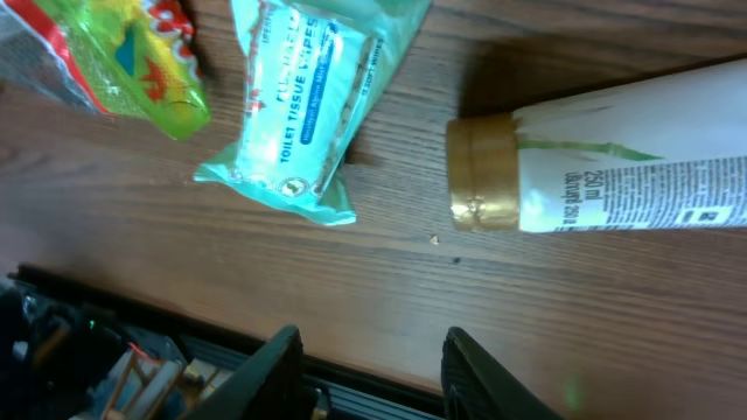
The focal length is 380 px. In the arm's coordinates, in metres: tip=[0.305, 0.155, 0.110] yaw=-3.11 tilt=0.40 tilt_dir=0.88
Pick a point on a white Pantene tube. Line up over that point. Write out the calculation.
White Pantene tube: pixel (621, 158)
Where the gripper would land: (438, 124)
Offset right in the picture ≈ 0.064 m
Offset up in the picture ≈ 0.019 m, after correcting for the viewing angle (in raw pixels, the point is below the landing spot)
Picture right, in the arm's axes = (cos(yaw), sin(yaw)) = (cos(-3.11), sin(-3.11)) = (-1.000, -0.032)
Picture up, in the arm's axes = (-sin(yaw), cos(yaw)) = (0.032, -1.000)
Move = offset right × picture right + offset up × picture up = 0.064 × (-1.000, -0.032) + 0.019 × (0.032, -1.000) = (-0.063, -0.021) m
Target = tip + move = (0.305, 0.155) + (-0.063, -0.021) = (0.242, 0.134) m
Length of the move = √((-0.063)² + (-0.021)²) = 0.066 m
Lined up before moving (within 0.02 m)? 0.066 ≥ 0.02, so no
